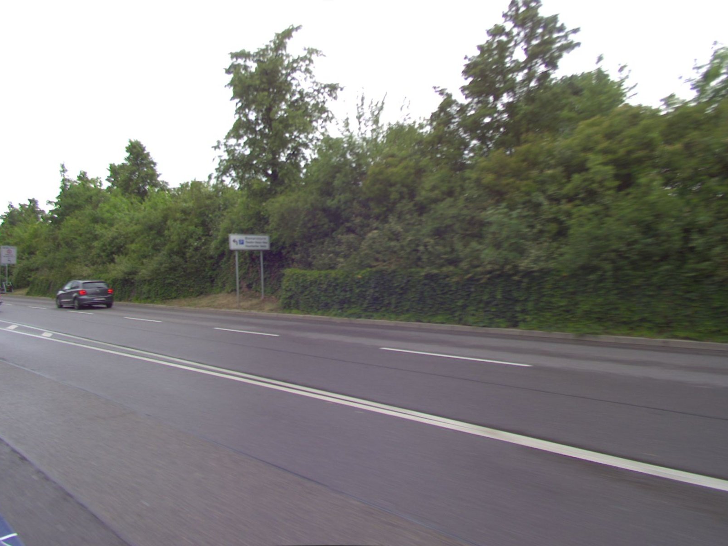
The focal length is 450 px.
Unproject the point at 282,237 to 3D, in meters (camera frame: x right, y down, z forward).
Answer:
(-3.58, -1.50, 19.67)

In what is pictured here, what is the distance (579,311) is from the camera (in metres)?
10.5

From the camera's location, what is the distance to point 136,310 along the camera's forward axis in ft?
70.6

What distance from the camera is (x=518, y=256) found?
1173 cm

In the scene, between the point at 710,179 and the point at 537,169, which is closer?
the point at 710,179

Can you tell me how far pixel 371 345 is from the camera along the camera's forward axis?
9.87 m

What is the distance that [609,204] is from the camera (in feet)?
37.0

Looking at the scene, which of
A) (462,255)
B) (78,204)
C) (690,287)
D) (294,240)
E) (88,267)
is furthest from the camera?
(78,204)

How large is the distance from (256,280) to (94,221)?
1925 cm

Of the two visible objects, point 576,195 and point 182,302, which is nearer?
point 576,195

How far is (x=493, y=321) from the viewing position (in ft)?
37.5

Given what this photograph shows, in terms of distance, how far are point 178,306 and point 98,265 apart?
11.7 m

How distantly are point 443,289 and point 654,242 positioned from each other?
4.86 m

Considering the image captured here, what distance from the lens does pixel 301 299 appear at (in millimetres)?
16069

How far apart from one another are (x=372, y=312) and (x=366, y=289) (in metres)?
0.82

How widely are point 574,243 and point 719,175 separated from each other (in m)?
3.23

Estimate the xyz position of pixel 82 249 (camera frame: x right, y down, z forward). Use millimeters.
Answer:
(-20287, -1623, 31269)

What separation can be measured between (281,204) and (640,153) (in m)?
11.6

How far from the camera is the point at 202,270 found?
23.1m

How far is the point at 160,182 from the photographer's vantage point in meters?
59.2

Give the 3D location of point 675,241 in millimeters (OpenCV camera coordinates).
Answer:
(6194, -601, 9541)

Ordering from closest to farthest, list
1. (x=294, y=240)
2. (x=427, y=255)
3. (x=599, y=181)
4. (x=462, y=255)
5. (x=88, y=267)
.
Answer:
(x=599, y=181)
(x=462, y=255)
(x=427, y=255)
(x=294, y=240)
(x=88, y=267)

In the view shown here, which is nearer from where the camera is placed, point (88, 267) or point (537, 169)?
point (537, 169)
